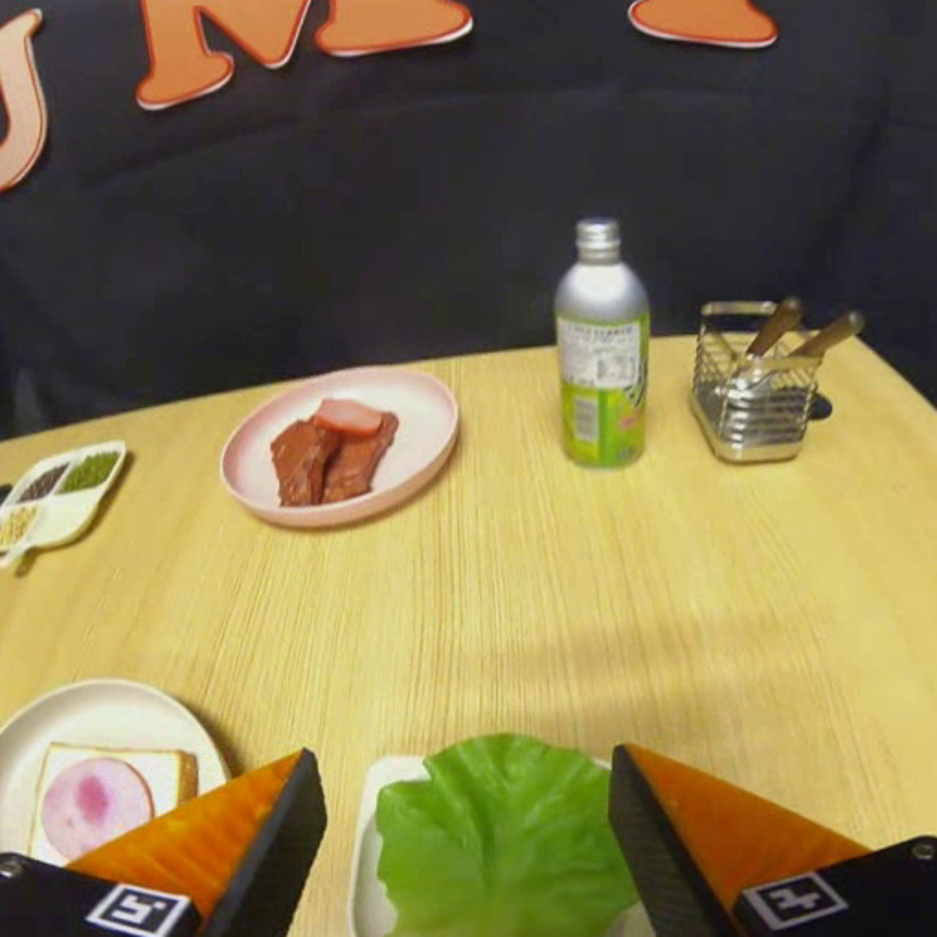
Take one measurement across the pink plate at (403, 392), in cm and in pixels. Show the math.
Actual span ≈ 20.9 cm
Opposite edges: (222, 481), (457, 414)
Span in pixels = √((457 - 222)² + (481 - 414)²) = 244 px
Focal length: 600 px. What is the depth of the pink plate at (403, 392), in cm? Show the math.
Distance from the camera = focal length · actual span / span in pixels = 600 · 20.9 / 244 = 51.4 cm
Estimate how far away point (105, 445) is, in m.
0.569
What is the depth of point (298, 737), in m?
0.300
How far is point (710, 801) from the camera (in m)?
0.107
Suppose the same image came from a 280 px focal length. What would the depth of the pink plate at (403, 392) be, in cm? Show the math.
Distance from the camera = focal length · actual span / span in pixels = 280 · 20.9 / 244 = 24.0 cm
